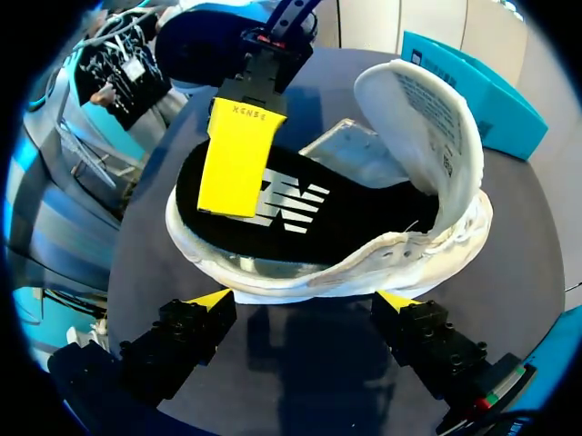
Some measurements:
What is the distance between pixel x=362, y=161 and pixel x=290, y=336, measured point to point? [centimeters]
15.9 cm
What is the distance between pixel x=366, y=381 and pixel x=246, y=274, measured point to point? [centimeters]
15.3 cm
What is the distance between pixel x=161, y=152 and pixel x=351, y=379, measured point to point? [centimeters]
49.5 cm
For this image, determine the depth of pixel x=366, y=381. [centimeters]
12.8 cm
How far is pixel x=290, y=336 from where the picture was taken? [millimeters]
156 mm
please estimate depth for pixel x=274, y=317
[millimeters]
165 mm
